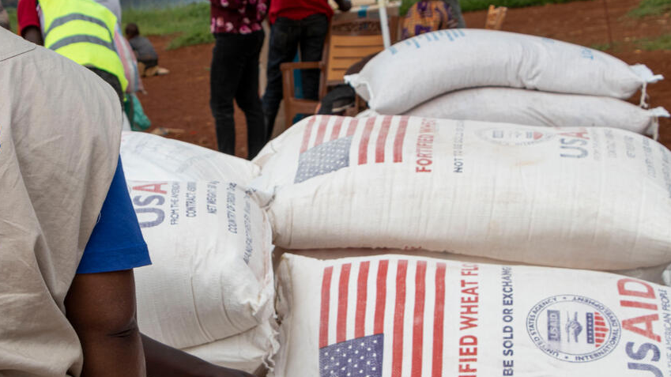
**How far into the scene is the blue t-shirt sleeve, counting from the camera?
a. 2.61 m b. 4.15 m**
a

